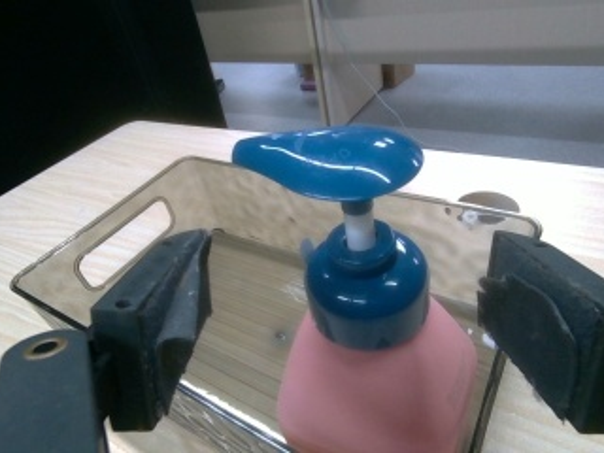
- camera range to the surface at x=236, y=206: 0.34 meters
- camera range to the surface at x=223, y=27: 1.78 meters
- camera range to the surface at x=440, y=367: 0.13 meters
